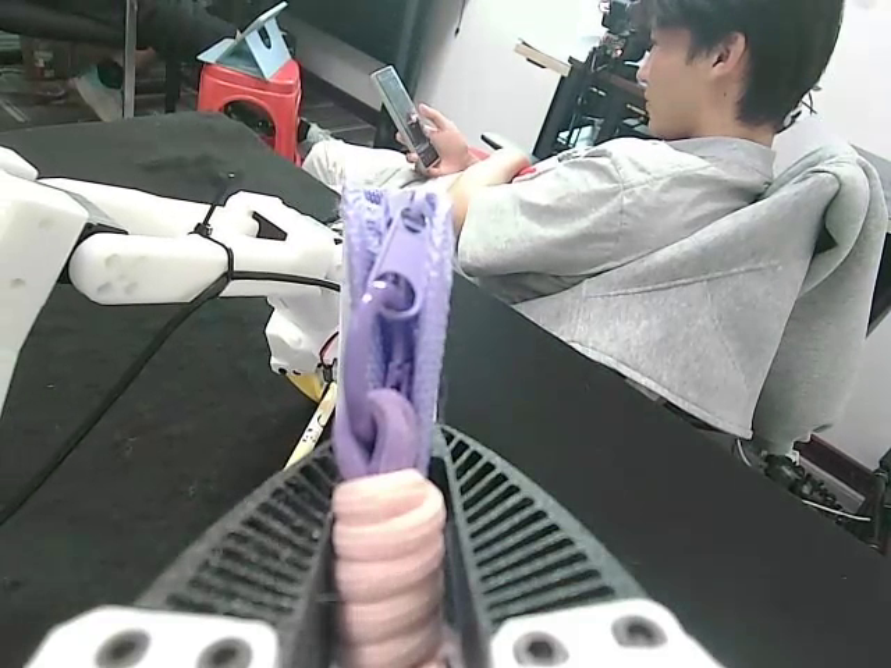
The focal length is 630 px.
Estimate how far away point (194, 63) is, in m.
2.018
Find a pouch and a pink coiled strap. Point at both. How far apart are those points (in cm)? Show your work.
Pouch: pixel (396, 299), depth ≈ 11.1 cm
Pink coiled strap: pixel (390, 536), depth ≈ 10.3 cm
Gap across the image ≈ 3.9 cm
Depth gap = 11.1 − 10.3 = 0.8 cm
Total distance = √(gap across the image² + depth gap²) = √(3.9² + 0.8²) = 4.0 cm
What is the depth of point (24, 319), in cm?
24.4
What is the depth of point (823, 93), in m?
1.707
